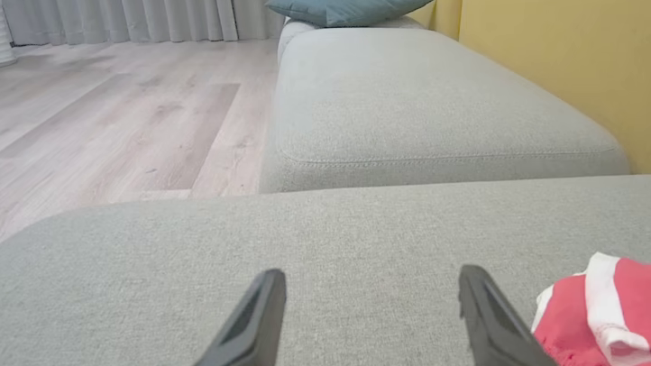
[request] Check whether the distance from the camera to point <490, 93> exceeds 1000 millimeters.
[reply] Nope
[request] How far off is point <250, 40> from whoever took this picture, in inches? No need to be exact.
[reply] 144 inches
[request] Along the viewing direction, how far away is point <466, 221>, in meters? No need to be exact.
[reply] 0.37 meters
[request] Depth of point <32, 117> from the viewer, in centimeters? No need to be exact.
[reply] 198 centimeters
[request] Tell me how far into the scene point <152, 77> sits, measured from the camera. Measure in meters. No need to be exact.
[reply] 2.59 meters
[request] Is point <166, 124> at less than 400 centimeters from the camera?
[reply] Yep
